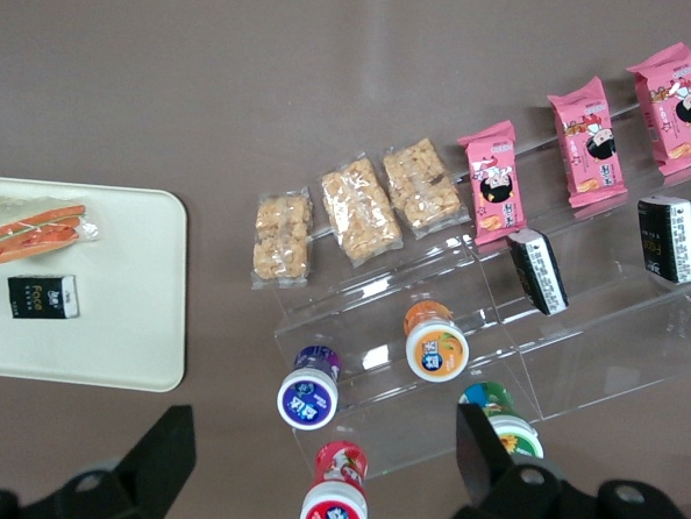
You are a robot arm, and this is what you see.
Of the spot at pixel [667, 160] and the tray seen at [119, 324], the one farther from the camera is the tray seen at [119, 324].
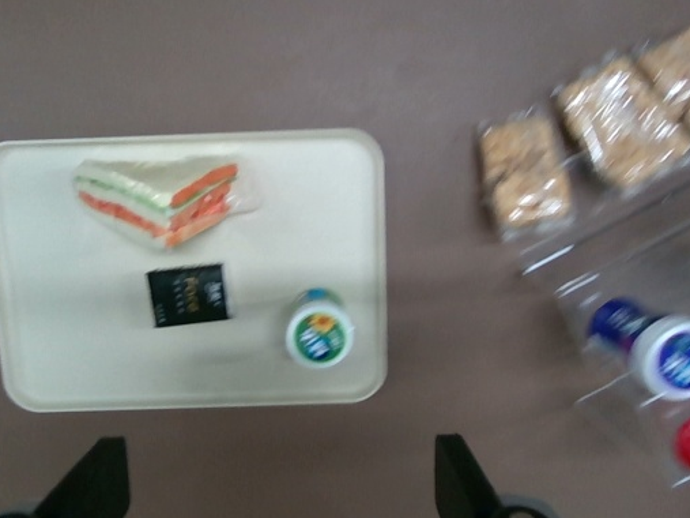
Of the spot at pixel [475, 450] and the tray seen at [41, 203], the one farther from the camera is the spot at pixel [475, 450].
